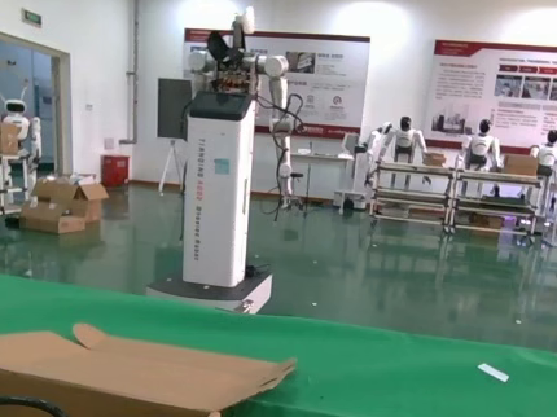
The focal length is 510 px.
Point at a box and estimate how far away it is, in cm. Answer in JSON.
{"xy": [518, 165], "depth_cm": 563.3}
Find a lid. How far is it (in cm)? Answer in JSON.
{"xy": [158, 373], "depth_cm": 56.8}
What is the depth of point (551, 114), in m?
5.977
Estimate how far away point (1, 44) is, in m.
5.364
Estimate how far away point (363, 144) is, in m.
6.269
